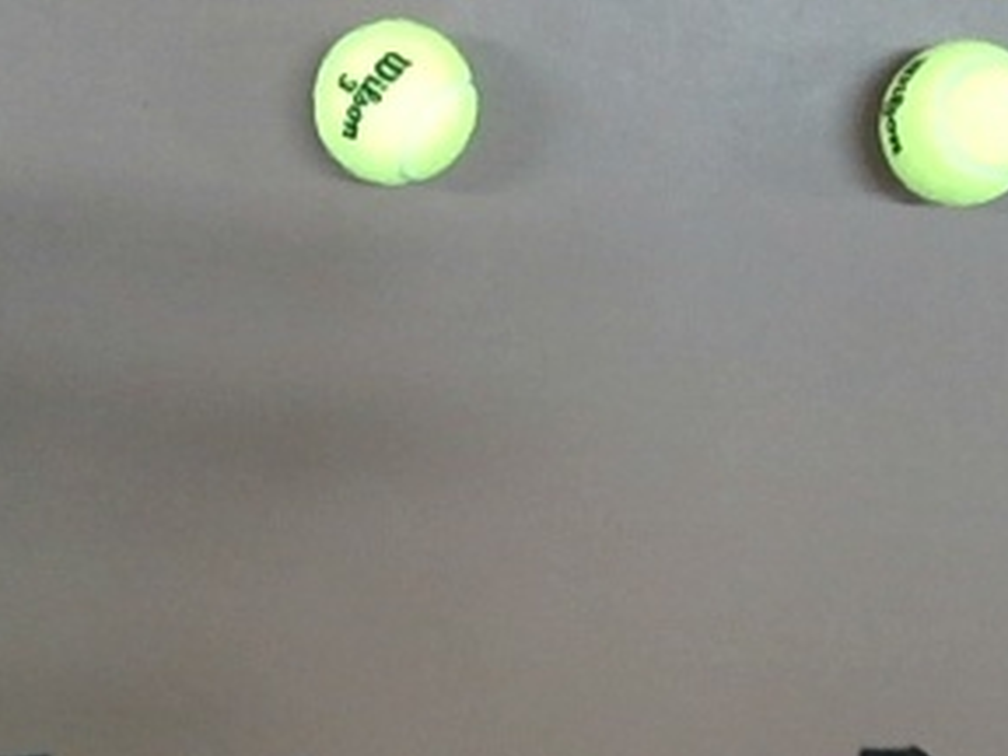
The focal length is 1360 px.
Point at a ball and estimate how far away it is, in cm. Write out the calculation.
Location: (397, 103)
Endpoints: (397, 19), (397, 183)
Size in pixels = 183 - 19 = 164 px
Actual size: about 6.7 cm
Depth = focal length * actual size / size in pixels = 1360 * 6.7 / 164 = 55.6 cm
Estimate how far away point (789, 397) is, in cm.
62.2
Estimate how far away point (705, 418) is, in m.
0.624
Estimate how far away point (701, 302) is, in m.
0.616
